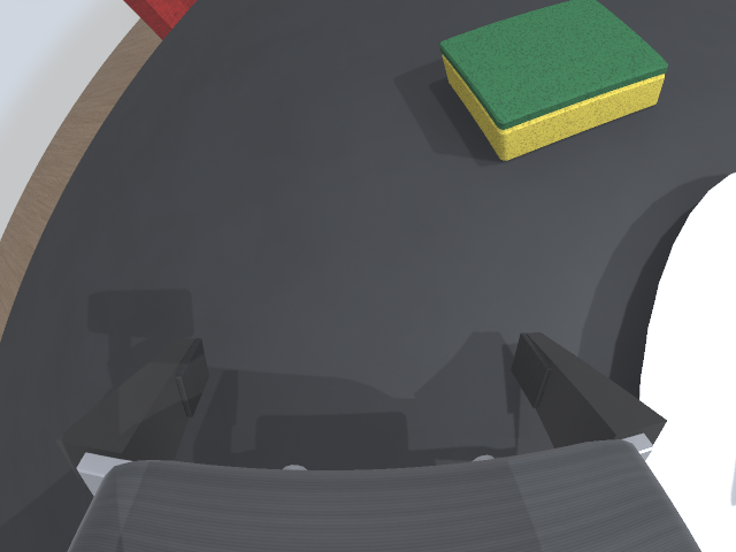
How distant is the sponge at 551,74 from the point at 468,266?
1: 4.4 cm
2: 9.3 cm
2
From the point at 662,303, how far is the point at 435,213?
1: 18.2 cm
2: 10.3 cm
2
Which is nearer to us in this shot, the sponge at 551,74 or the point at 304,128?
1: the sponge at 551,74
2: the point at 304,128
1
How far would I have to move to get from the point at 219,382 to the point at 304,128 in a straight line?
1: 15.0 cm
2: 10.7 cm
1
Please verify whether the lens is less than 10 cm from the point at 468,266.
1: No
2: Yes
1
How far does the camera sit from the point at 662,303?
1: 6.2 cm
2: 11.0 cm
2
